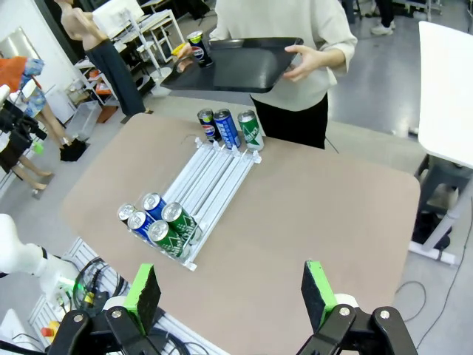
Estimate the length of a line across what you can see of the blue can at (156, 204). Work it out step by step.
True span ≈ 4.8 cm
Opposite edges: (147, 213), (162, 199)
Span in the image = √((162 − 147)² + (213 − 199)²) = 21 px
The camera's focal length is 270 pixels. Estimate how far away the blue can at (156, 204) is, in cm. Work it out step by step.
Depth = focal length × true span ÷ span in the image = 270 × 4.8 ÷ 21 = 61.7 cm
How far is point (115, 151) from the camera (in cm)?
104.8
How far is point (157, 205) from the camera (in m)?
0.616
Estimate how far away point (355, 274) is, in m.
0.531
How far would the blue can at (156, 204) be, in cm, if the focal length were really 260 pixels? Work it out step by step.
Depth = focal length × true span ÷ span in the image = 260 × 4.8 ÷ 21 = 59.4 cm
